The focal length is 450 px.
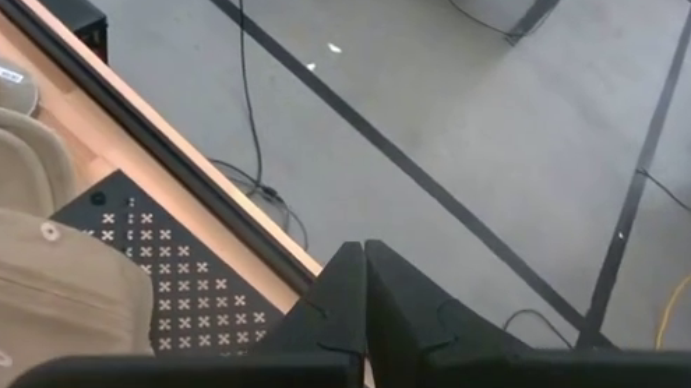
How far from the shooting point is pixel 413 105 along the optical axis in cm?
191.2

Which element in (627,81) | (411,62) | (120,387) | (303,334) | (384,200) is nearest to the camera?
(120,387)

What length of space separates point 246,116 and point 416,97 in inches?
30.30

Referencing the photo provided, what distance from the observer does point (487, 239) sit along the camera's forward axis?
172.2 centimetres

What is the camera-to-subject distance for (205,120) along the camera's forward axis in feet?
4.868

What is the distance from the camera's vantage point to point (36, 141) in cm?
36.2

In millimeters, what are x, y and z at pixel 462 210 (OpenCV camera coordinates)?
(442, 60, 1747)

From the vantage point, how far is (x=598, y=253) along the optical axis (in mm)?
1915

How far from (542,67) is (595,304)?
1.277 meters

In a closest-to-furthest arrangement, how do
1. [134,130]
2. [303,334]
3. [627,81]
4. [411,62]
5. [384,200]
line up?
[303,334] < [134,130] < [384,200] < [411,62] < [627,81]

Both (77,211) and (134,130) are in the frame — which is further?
(134,130)

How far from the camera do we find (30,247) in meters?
0.179

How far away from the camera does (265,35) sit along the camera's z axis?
1.770 m

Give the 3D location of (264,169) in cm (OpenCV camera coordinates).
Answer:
(-27.0, -8.1, 148.7)

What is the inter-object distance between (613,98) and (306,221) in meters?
2.029

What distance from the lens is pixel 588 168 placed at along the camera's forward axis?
2166mm

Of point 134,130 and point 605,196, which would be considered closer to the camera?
point 134,130

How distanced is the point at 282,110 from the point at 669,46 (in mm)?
2929

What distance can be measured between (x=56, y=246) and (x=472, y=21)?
8.228ft

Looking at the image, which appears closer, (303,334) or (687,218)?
(303,334)

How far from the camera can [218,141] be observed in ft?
4.812

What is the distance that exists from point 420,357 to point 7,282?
174 millimetres

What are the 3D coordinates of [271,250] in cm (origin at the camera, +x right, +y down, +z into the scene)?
(-7.4, 5.6, 44.7)
